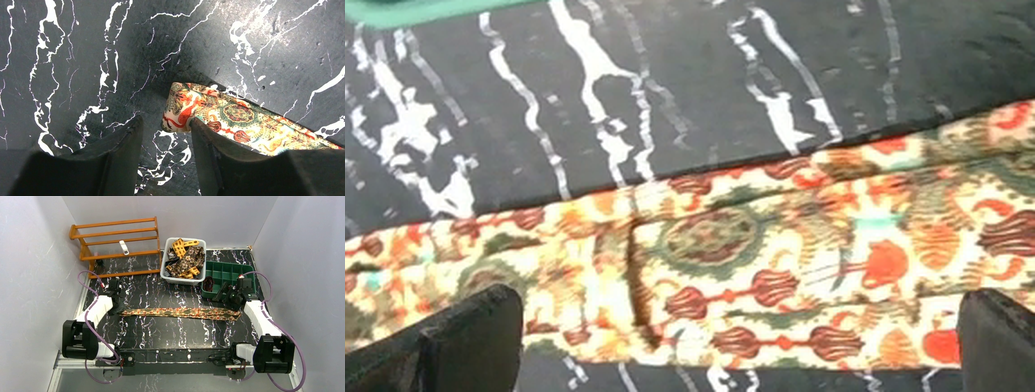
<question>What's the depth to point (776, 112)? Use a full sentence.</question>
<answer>Relative to the camera, point (776, 112) sits at a depth of 22.8 cm.</answer>
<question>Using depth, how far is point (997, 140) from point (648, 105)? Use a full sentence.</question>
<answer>From point (997, 140) to point (648, 105) it is 11.1 cm.</answer>
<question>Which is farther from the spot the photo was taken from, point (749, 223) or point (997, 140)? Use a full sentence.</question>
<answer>Of point (749, 223) and point (997, 140), the more remote from the camera is point (749, 223).</answer>
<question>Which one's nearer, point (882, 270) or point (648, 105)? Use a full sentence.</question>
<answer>Checking point (882, 270) against point (648, 105), the one with less depth is point (882, 270).</answer>
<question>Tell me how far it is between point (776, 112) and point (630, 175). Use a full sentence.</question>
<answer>The distance of point (776, 112) from point (630, 175) is about 6.2 cm.</answer>
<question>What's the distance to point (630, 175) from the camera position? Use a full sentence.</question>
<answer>The depth at point (630, 175) is 26.7 cm.</answer>
